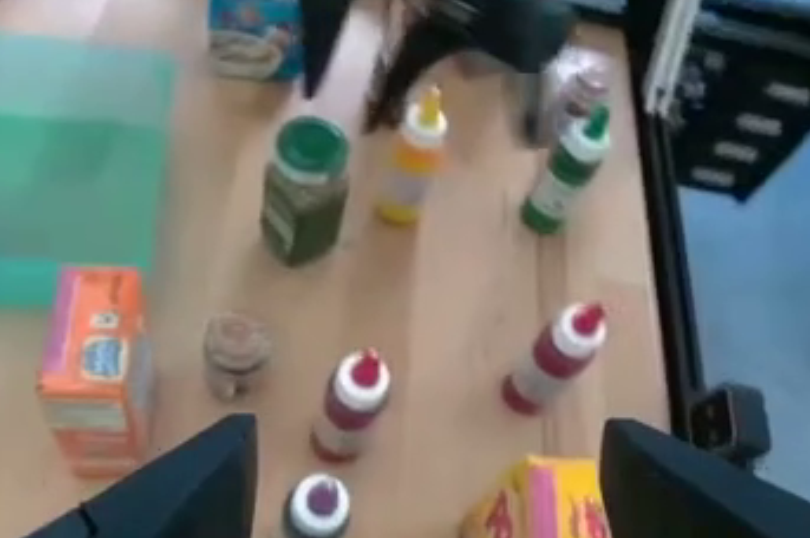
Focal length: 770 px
Judging by the photo, is the small squeeze bottle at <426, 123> more to the left or more to the right than the orange carton at <95, 383>? -> right
with the small squeeze bottle as reference, is the orange carton at <95, 383> up or down in the image -> down
